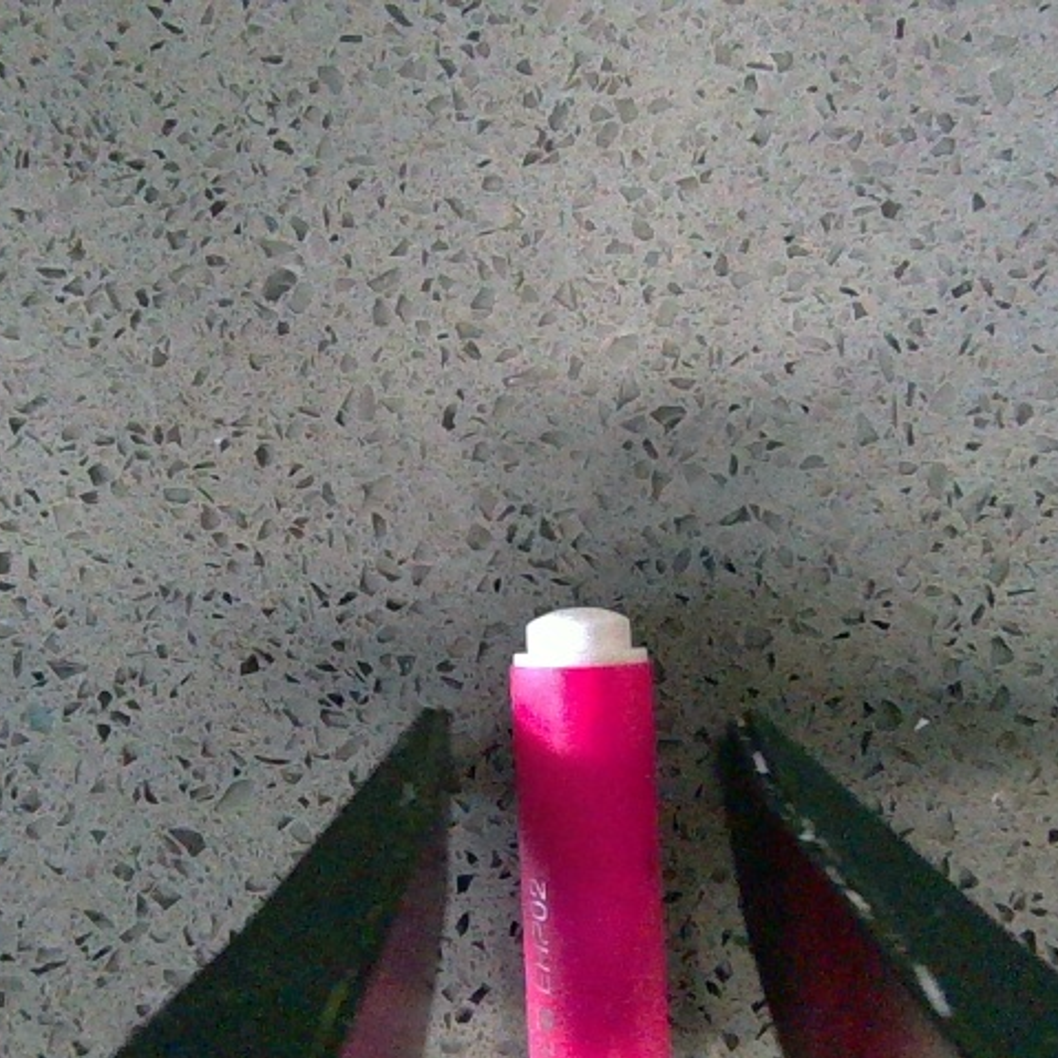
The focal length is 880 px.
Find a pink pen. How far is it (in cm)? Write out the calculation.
Pixel: (582, 690)
Edges: (520, 838), (657, 832)
Span in pixels = sqrt((657 - 520)^2 + (838 - 832)^2) = 137 px
Physical span ≈ 1.4 cm
Distance from the camera = focal length * physical span / span in pixels = 880 * 1.4 / 137 = 9.0 cm
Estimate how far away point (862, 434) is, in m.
0.10
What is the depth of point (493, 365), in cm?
10.6
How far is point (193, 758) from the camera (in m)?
0.10
